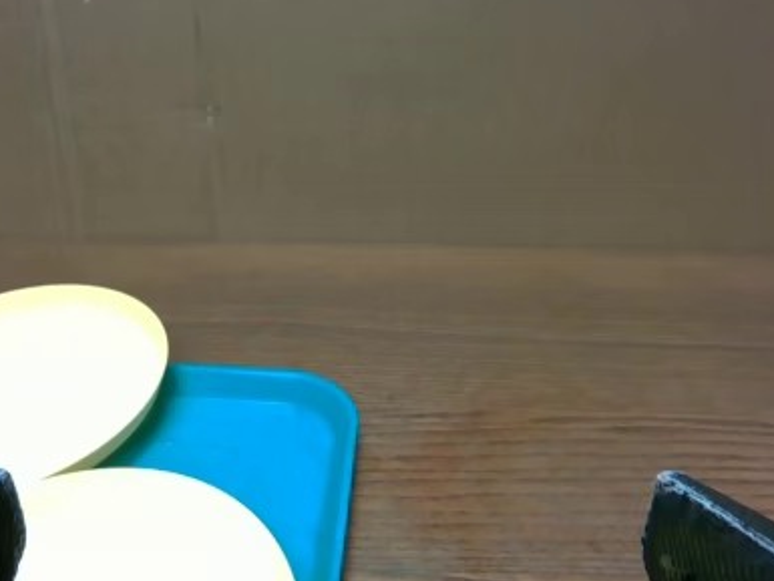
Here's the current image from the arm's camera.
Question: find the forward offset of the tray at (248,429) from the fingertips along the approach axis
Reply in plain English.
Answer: Approx. 24.0 cm.

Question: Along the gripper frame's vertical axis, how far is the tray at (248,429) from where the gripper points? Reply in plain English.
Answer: The TCP, moving up or down in the end effector's frame to center on the tray at (248,429), needs to go 17.7 cm down.

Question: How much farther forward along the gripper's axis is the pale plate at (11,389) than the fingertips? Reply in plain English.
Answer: About 27.5 cm.

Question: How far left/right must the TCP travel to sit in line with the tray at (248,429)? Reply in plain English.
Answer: Just about 5.0 cm to the left.

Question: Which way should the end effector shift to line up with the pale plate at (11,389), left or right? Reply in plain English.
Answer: Pretty sure it's left.

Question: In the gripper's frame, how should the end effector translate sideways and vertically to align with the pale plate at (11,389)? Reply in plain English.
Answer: Move 20.8 cm to the left and 17.5 cm down.

